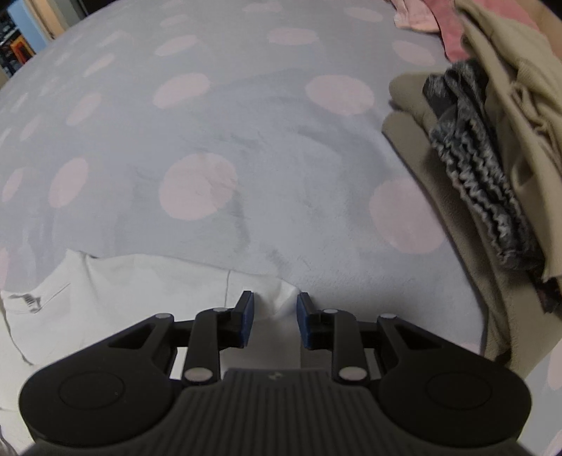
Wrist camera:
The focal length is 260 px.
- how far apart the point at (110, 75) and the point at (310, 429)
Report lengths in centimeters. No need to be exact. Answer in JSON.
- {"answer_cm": 48}
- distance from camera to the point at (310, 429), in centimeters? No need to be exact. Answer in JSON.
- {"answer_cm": 4}
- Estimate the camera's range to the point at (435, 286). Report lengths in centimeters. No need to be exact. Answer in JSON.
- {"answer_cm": 18}
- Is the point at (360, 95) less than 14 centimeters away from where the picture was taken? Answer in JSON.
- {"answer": false}
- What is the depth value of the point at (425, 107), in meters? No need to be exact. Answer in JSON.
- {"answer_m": 0.19}
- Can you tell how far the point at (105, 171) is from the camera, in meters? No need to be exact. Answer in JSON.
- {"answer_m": 0.23}
